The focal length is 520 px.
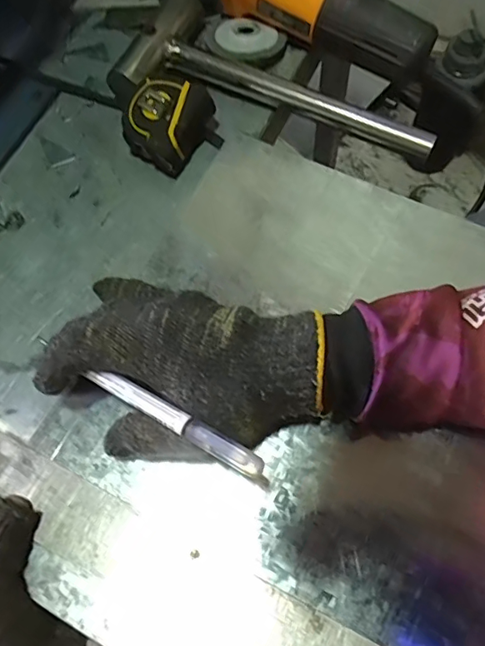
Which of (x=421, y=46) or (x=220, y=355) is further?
(x=421, y=46)

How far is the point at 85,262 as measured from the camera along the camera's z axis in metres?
0.439

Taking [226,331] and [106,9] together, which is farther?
[106,9]

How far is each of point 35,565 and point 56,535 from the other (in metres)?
0.019

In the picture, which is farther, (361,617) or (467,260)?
(467,260)

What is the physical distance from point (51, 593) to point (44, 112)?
0.417m

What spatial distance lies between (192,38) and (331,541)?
0.468 meters

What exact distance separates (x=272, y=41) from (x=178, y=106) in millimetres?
132

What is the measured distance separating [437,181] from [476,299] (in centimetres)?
84.6

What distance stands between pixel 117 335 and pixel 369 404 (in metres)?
0.145

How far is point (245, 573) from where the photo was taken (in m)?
0.300

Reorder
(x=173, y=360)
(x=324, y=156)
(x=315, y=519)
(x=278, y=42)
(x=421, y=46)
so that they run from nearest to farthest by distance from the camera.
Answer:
(x=173, y=360), (x=315, y=519), (x=421, y=46), (x=278, y=42), (x=324, y=156)

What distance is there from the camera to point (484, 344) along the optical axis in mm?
283

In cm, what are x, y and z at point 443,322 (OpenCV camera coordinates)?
(11.2, 0.0, 28.7)

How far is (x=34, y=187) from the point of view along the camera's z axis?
0.469 metres

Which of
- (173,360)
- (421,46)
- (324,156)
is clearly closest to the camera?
(173,360)

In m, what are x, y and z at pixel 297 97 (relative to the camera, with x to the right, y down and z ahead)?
(0.049, -0.202, 0.464)

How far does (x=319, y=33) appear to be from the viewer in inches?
18.72

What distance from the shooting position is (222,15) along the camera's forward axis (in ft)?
1.716

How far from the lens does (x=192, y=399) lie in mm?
279

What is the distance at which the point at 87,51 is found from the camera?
20.61 inches

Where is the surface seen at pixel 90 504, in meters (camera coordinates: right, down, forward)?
(-0.093, 0.112, 0.318)

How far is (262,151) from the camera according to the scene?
41.6cm
